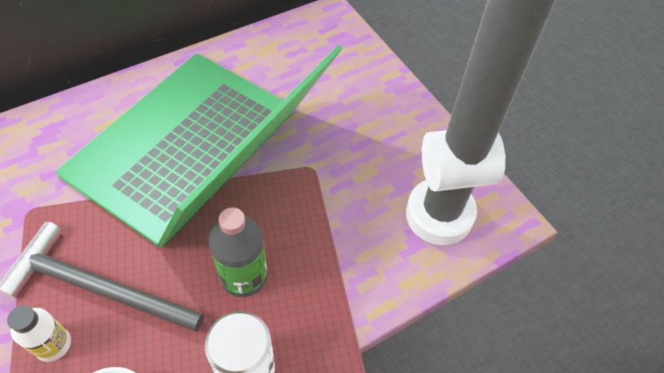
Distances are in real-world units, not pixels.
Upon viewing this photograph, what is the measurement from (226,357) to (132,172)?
378mm

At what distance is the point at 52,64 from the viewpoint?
0.97 metres

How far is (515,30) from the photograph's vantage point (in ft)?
1.73

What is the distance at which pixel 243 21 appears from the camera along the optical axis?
1122 mm

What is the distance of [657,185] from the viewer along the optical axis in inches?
66.01

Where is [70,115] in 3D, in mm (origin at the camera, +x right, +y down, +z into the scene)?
(-441, -121, 944)

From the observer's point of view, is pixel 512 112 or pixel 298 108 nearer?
pixel 298 108

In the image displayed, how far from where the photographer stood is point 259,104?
0.95 metres

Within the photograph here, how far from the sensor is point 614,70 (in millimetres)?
1939

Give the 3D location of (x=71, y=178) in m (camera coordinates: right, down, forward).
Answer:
(-0.400, -0.013, 0.859)

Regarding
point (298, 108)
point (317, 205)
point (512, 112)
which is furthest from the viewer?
point (512, 112)

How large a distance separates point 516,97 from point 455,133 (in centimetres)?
128.6

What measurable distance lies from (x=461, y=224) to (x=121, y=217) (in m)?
0.50

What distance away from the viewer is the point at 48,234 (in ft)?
2.60

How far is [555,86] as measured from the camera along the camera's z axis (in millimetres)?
1886

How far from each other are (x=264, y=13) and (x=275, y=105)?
281 millimetres

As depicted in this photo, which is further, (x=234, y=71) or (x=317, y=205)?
(x=234, y=71)

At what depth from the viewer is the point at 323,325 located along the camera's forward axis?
2.491ft

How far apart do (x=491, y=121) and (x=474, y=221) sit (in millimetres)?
231

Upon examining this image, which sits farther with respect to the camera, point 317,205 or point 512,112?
point 512,112

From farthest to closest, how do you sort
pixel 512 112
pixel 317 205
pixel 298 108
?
pixel 512 112 > pixel 298 108 > pixel 317 205

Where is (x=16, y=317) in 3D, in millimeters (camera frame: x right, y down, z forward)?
(-366, 153, 647)

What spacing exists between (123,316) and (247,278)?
0.18 meters
